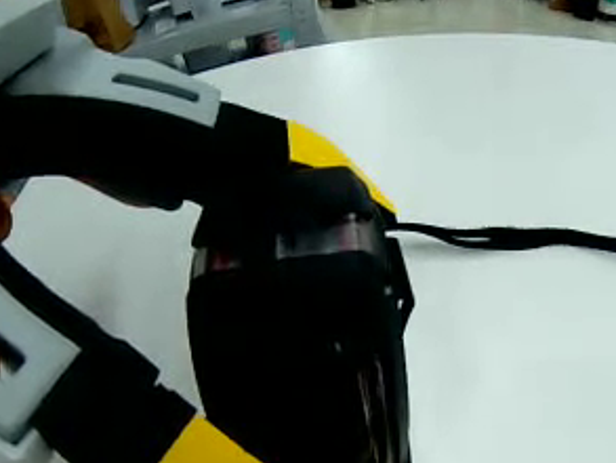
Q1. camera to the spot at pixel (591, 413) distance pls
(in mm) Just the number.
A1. 123

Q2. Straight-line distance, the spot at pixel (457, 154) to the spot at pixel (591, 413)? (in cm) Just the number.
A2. 17.2

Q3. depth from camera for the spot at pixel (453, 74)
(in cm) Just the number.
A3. 36.0

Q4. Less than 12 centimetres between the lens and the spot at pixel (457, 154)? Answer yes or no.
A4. No.

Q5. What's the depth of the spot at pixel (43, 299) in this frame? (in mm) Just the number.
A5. 76

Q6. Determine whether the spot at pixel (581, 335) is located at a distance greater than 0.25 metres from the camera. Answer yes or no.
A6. No.

